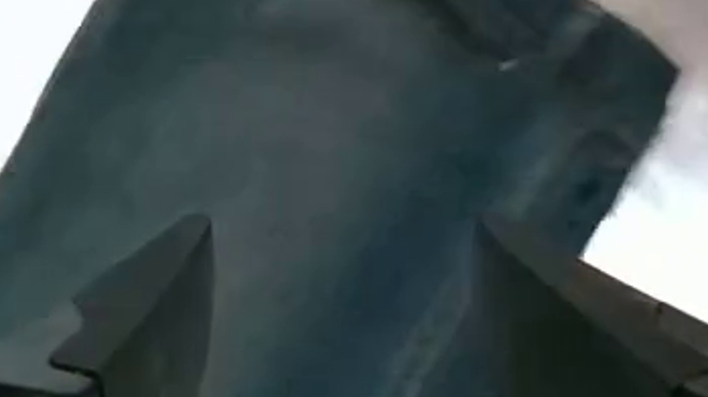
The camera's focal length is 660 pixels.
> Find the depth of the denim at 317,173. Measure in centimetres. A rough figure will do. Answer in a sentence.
The estimated depth of the denim at 317,173 from the camera is 35 cm.
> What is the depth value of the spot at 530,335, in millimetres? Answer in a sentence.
The range from the camera to the spot at 530,335 is 90 mm.
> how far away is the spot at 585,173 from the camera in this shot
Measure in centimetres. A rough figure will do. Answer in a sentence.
Seen from the camera, the spot at 585,173 lies at a depth of 33 cm.
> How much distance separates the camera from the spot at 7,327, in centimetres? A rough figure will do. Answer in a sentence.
In camera coordinates, the spot at 7,327 has a depth of 38 cm.
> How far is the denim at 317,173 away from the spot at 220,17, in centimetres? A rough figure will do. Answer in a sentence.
The spot at 220,17 lies at a distance from the denim at 317,173 of about 12 cm.
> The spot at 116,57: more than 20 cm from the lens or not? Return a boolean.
true
